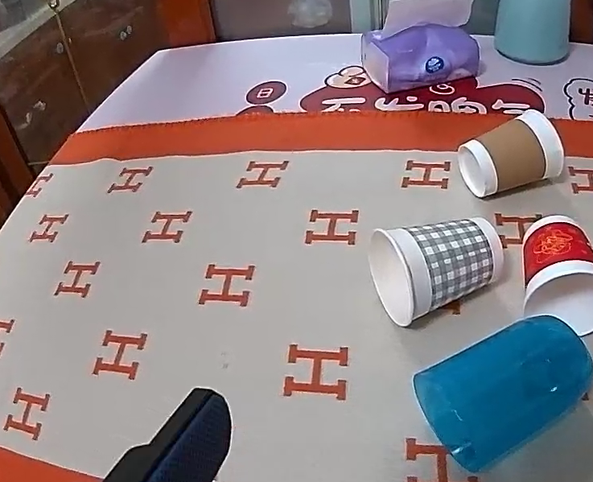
How far from the camera would you say the spot at 360,246 is?
A) 736 millimetres B) 1262 millimetres C) 2166 millimetres D) 429 millimetres
Answer:
D) 429 millimetres
Report the depth value at the spot at 453,426.
A) 131 millimetres B) 261 millimetres C) 65 millimetres
Answer:
B) 261 millimetres
Given the spot at 542,405 and the spot at 237,294, return the one closer to the camera.
A) the spot at 542,405 B) the spot at 237,294
Answer:
A) the spot at 542,405
closer one? the spot at 216,191 / the spot at 116,293
A) the spot at 216,191 B) the spot at 116,293
Answer:
B) the spot at 116,293
